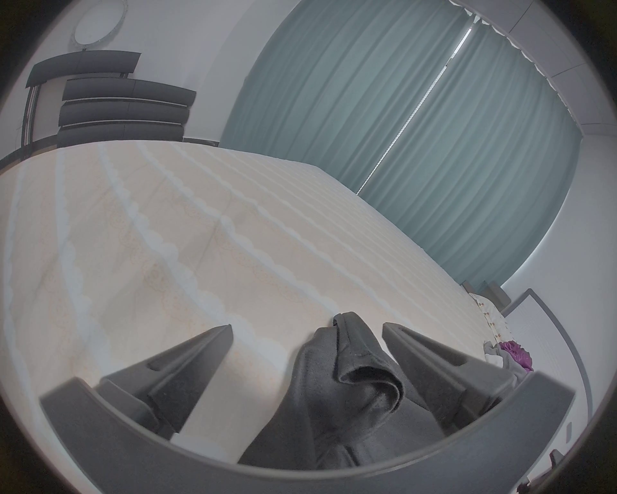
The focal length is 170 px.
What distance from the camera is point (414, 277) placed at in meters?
0.408

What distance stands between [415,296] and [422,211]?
3.761 feet

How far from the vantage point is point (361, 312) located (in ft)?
0.622

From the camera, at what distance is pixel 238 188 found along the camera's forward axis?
0.260m

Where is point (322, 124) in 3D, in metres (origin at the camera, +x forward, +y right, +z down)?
(1.200, 0.123, -1.018)

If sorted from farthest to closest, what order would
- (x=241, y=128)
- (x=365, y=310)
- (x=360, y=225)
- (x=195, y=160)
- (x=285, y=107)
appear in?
(x=241, y=128) > (x=285, y=107) > (x=360, y=225) > (x=195, y=160) > (x=365, y=310)

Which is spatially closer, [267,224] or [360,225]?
[267,224]

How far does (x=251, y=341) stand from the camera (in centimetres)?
10.4

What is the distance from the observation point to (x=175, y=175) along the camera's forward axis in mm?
195

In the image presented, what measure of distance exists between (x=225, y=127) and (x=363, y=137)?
4.995 ft

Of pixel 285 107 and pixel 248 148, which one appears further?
pixel 248 148

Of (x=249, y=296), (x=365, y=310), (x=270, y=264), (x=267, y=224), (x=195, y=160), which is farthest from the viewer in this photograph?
(x=195, y=160)

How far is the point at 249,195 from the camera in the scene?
0.263 m

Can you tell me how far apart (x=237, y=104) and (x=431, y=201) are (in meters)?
2.116

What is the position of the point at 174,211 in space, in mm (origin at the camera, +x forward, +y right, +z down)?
(150, -145, -39)

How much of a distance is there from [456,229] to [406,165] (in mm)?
667

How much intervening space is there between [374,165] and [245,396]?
1.436 metres

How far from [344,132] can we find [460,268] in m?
1.550

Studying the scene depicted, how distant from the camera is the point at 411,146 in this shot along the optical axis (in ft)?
3.333

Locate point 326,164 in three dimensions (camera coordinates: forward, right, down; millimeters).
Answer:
(1319, 152, -699)

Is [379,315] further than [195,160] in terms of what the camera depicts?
No

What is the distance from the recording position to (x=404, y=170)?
1.105 m

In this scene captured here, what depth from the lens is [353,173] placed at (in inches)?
49.90
